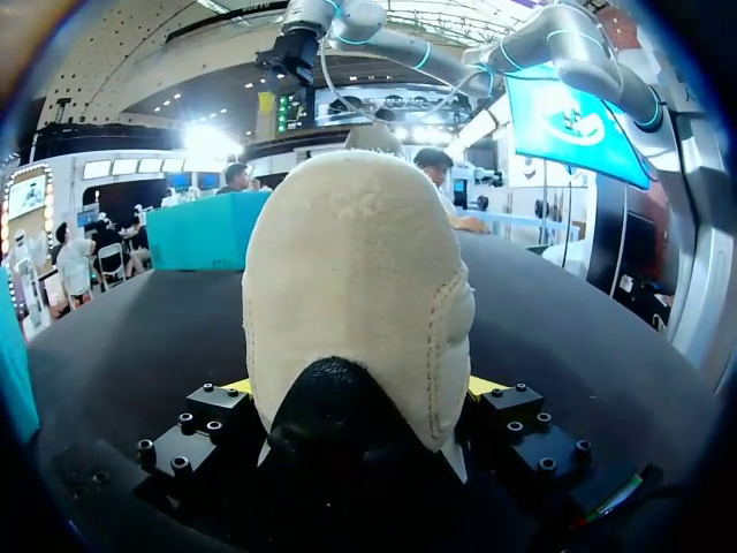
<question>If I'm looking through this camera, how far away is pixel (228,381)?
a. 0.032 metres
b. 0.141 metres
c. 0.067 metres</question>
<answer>b</answer>
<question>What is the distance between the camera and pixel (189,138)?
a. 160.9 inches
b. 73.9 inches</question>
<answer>a</answer>
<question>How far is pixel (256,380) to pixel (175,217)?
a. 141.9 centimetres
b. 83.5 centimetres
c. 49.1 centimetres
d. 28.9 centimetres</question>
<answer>c</answer>
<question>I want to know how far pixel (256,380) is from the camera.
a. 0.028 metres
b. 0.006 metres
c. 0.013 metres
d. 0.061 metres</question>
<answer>d</answer>
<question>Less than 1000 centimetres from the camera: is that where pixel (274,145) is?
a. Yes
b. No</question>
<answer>a</answer>
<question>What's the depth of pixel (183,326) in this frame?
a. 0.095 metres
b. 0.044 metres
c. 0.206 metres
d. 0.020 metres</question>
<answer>c</answer>
